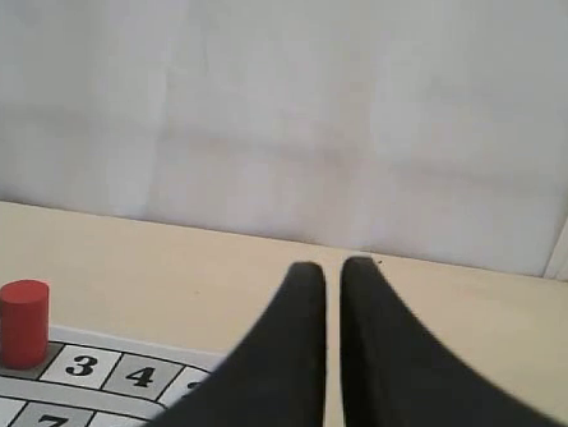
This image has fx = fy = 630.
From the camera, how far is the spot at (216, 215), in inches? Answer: The depth is 28.8 inches.
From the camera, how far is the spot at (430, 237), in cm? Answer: The spot at (430, 237) sits about 73.0 centimetres away.
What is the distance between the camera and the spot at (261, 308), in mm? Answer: Around 594 millimetres.
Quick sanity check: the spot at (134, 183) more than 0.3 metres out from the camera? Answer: yes
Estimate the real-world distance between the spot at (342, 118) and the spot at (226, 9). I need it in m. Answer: ~0.167 metres
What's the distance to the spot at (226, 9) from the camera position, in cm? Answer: I'd estimate 63.2 centimetres.
